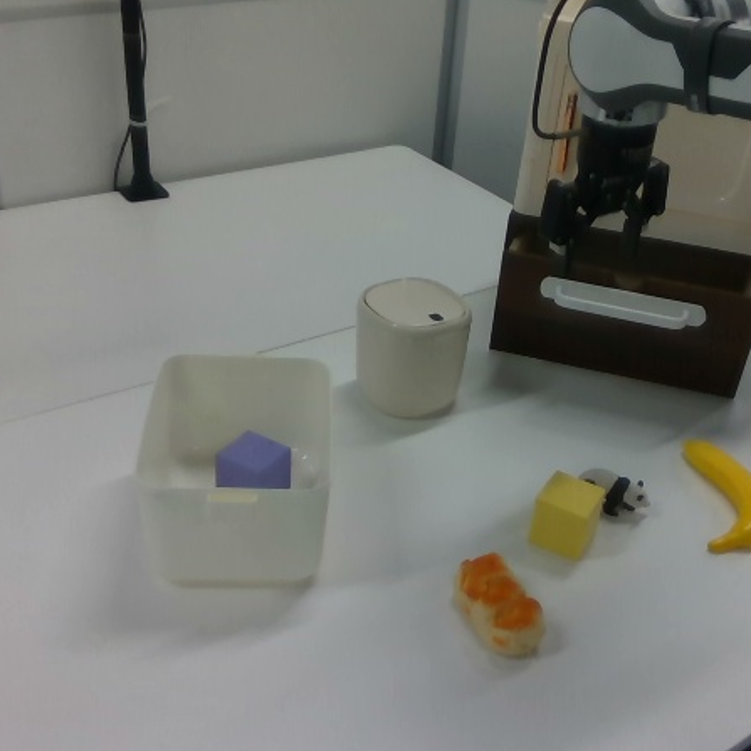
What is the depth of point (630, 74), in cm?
81.3
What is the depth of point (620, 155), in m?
1.00
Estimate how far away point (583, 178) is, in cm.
103.1
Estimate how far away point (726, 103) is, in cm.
75.9
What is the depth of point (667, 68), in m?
0.79
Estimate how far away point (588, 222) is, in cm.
105.0
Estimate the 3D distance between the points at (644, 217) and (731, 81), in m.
0.35
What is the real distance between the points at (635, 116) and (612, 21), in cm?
17.0
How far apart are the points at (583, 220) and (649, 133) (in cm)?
10.7
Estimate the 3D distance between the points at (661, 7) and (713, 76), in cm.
9.1
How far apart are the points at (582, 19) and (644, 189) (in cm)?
30.1
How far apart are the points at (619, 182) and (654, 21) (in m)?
0.27
